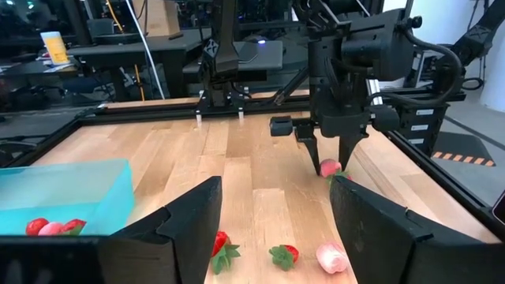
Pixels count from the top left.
width check, the red strawberry seen at (x=285, y=252) vs 0.5in: is it wider
(yes/no)
Answer: Yes
Is the red fruit seen at (x=35, y=225) farther from the camera than the red strawberry seen at (x=285, y=252), or is it the other way around? Answer in a sentence.
Answer: The red fruit is deeper.
